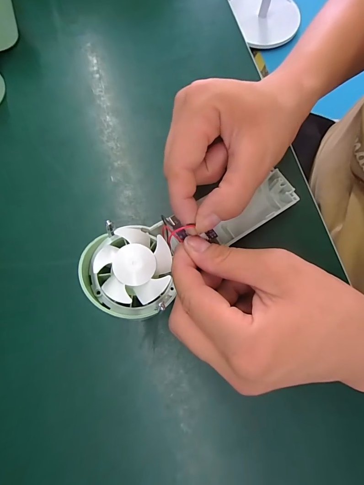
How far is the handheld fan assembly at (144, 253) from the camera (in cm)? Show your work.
Opposite edges: (100, 310), (276, 169)
Real size ≈ 16.1 cm
Size in the image = √((276 − 100)² + (310 − 169)²) = 226 px
Focal length ≈ 270 px
Depth = focal length × real size ÷ size in the image = 270 × 16.1 ÷ 226 = 19.2 cm
